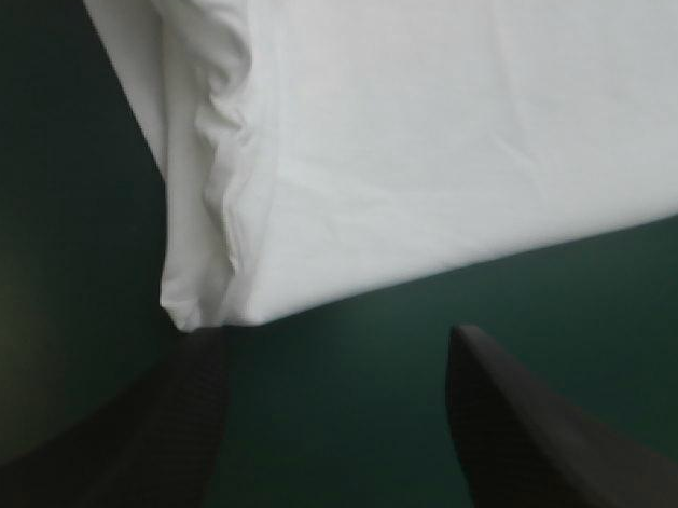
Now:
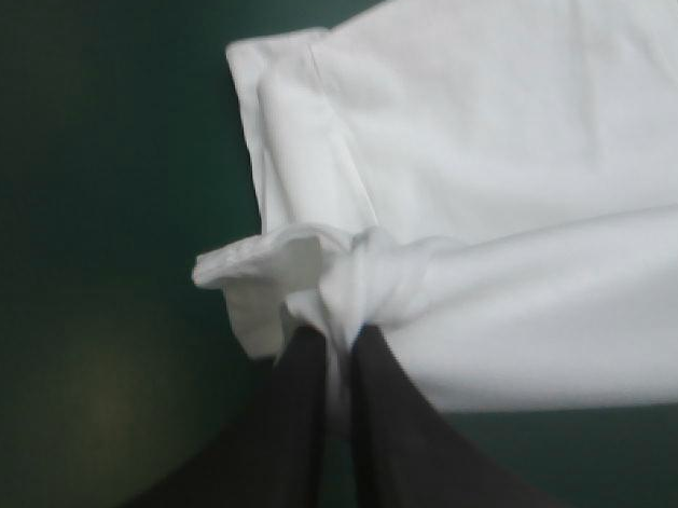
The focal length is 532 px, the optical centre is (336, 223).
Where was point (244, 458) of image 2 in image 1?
on the gripper
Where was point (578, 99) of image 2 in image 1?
out of view
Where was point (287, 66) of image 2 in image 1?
out of view
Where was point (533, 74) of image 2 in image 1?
out of view
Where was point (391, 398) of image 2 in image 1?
on the gripper
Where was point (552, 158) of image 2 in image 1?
out of view
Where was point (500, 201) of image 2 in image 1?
out of view
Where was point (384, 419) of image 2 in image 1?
on the gripper
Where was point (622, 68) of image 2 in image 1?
out of view
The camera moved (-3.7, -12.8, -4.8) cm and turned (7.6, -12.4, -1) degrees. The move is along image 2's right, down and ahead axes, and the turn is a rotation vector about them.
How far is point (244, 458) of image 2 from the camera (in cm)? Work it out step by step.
Match in image 1: it moves with the camera, so can't triangulate
Estimated depth ≈ 6.9 cm
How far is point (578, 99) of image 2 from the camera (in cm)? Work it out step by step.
Match in image 1: out of view, so can't triangulate
Estimated depth ≈ 23.7 cm
